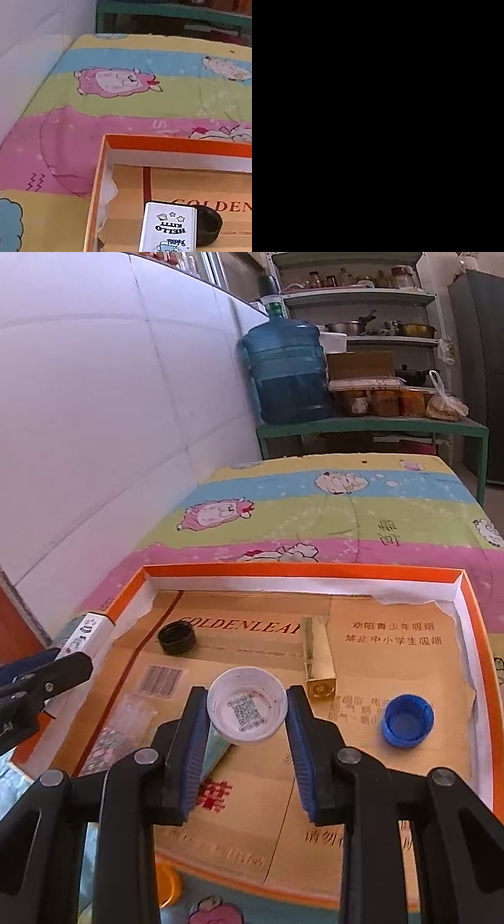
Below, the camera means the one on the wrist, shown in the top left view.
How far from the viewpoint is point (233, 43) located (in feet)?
5.353

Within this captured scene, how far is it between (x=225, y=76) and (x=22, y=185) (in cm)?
36.2

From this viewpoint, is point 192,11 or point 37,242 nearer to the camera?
point 37,242

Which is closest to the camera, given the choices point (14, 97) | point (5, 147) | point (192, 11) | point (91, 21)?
point (5, 147)

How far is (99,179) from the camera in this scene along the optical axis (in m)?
0.202

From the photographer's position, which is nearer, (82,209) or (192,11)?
(82,209)

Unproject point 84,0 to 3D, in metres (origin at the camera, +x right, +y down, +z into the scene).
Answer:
(-0.117, -0.345, 0.760)

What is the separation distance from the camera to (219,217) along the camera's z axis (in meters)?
0.187

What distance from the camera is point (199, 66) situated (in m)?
0.489

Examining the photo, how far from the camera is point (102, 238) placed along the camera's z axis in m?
0.184

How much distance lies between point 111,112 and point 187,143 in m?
0.122

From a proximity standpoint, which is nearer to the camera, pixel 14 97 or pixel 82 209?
pixel 82 209

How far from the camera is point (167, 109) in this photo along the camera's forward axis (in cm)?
35.0

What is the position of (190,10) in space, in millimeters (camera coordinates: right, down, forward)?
(213, -422, 999)

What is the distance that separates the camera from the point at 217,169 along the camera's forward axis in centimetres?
24.8

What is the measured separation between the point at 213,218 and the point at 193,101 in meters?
0.211

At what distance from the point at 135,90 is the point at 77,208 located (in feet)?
0.697

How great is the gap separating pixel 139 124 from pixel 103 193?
4.73 inches

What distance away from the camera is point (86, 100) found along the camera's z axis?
0.363 m

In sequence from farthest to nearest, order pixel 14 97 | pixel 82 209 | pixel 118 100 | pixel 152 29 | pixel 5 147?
1. pixel 152 29
2. pixel 118 100
3. pixel 14 97
4. pixel 5 147
5. pixel 82 209

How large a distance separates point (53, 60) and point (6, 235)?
14.25 inches

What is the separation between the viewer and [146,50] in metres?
0.544

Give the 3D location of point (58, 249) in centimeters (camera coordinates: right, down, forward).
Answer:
(-4.7, 7.9, 18.2)
